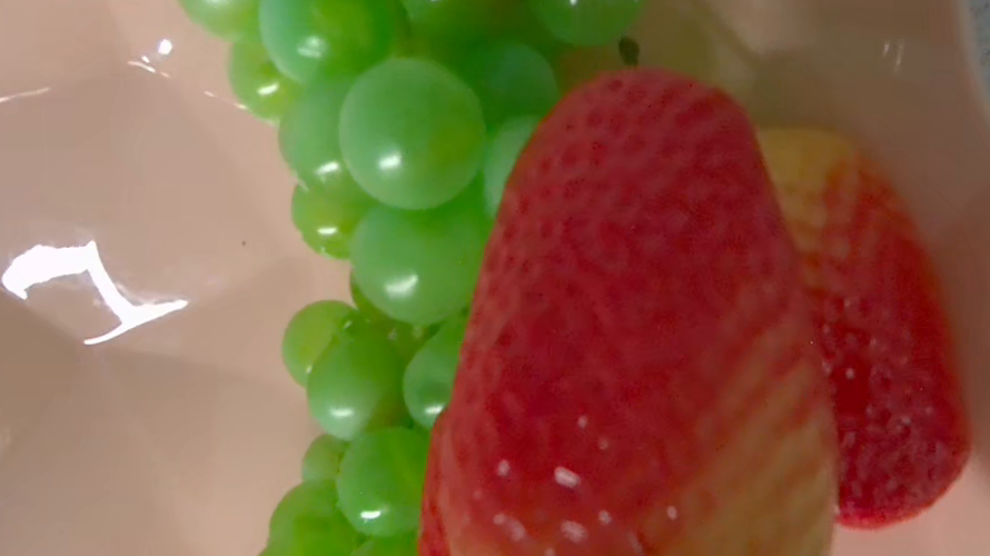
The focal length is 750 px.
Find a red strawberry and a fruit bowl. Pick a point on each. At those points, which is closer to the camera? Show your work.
Red strawberry: pixel (865, 262), depth ≈ 10.4 cm
Fruit bowl: pixel (12, 374), depth ≈ 17.7 cm
Comparison: 10.4 < 17.7
Closer: red strawberry
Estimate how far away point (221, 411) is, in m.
0.19
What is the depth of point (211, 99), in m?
0.18
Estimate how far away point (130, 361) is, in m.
0.19
